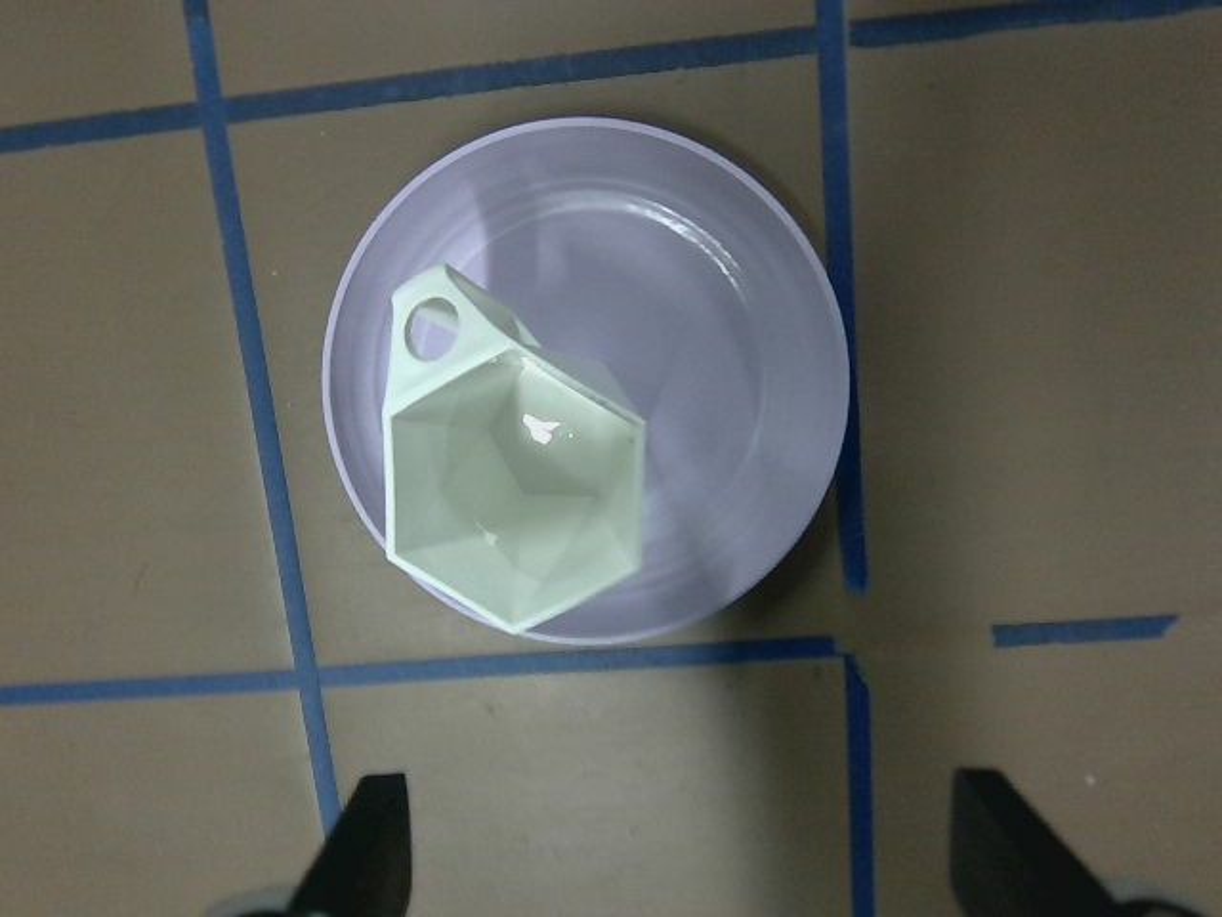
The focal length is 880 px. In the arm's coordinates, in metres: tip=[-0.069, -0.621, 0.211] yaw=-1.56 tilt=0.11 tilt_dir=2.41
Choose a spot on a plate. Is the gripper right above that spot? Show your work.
Plate: at (646, 258)
Going straight down, the gripper lands at: (684, 509)
Offset right in the picture: about -0.015 m
Offset up in the picture: about 0.099 m
Picture right, in the arm's axes = (cos(yaw), sin(yaw)) = (cos(-1.56), sin(-1.56)) = (0.011, -1.000)
Picture up, in the arm's axes = (-sin(yaw), cos(yaw)) = (1.000, 0.011)
Move = offset right * picture right + offset up * picture up = -0.015 * (0.011, -1.000) + 0.099 * (1.000, 0.011) = (0.099, 0.016) m
Target = tip + move = (-0.069, -0.621) + (0.099, 0.016) = (0.030, -0.605) m
Distance to move = sqrt(0.099^2 + 0.016^2) = 0.100 m
Lined up (within 0.02 m)? 0.100 >= 0.02, so no
